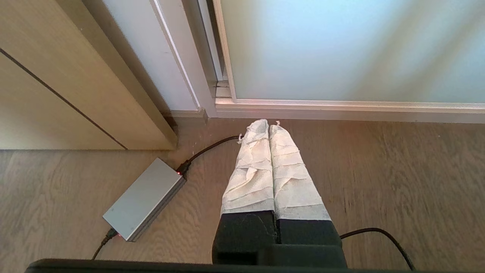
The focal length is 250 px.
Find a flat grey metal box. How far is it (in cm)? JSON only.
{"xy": [145, 198], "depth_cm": 67.0}
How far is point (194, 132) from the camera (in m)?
0.81
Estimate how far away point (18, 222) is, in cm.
71.5
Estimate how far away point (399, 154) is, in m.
0.74
